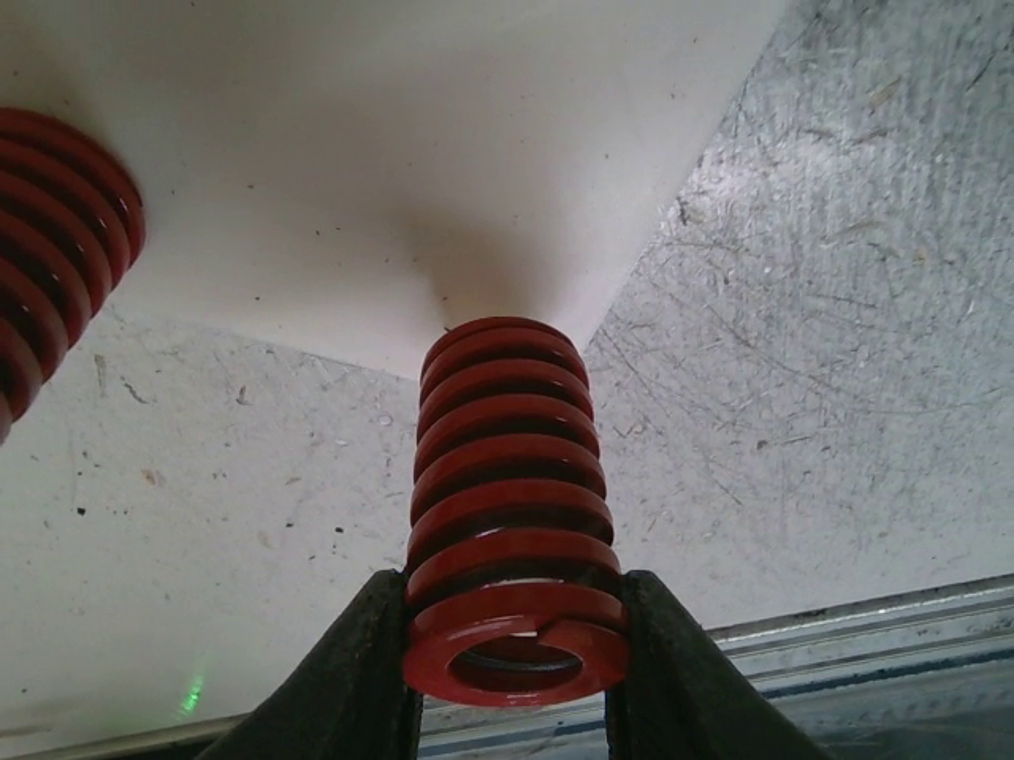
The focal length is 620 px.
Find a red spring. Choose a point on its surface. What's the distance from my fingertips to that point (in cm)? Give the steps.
Where the fingertips would meet: at (521, 604), depth ≈ 9.5 cm
Red spring: at (518, 616), depth ≈ 7.5 cm
Forward = object depth - fingertip depth = 7.5 - 9.5 = -2.0 cm
Right of the fingertips ≈ 0.0 cm
Down from the fingertips ≈ -0.6 cm
Distance = √(forward² + right² + down²) = √((-2.0)² + 0.0² + (-0.6)²) = 2.1 cm
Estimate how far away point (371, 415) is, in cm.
16.1
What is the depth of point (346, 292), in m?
0.136
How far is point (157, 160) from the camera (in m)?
0.112
